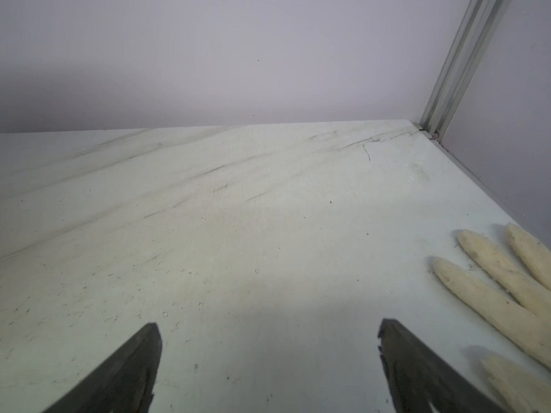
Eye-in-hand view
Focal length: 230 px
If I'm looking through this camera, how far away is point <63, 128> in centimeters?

37.6 cm

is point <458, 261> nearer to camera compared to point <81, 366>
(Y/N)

N

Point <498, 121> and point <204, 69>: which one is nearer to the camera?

point <498, 121>

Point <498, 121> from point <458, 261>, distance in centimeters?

20.3 cm

